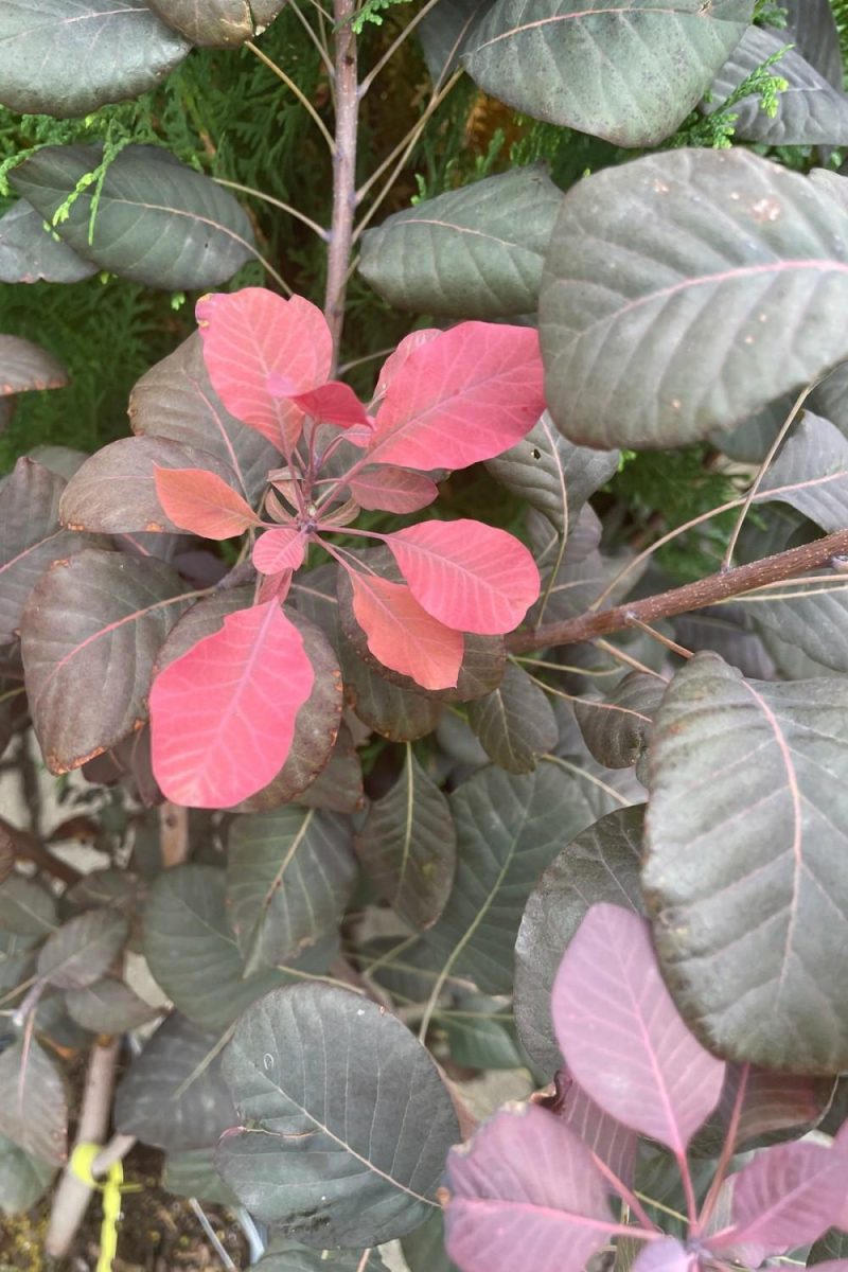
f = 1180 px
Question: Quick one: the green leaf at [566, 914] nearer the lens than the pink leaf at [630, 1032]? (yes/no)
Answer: No

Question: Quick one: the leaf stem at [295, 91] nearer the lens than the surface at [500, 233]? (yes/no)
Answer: No

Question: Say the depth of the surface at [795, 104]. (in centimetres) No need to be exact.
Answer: 38cm

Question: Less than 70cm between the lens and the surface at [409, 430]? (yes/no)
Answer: Yes

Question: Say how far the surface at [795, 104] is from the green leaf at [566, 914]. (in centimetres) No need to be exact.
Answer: 26cm

